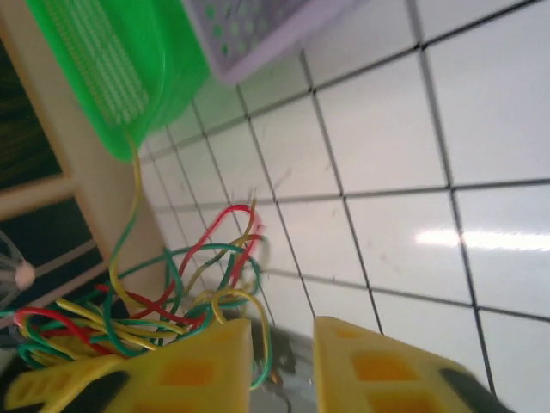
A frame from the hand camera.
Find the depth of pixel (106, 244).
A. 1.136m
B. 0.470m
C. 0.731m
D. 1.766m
C
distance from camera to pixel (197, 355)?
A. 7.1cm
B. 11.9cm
A
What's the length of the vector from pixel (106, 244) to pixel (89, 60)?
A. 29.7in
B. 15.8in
B
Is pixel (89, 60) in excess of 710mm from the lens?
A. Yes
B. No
B
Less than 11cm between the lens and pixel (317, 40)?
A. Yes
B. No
B
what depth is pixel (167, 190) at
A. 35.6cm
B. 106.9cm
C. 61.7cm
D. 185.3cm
C
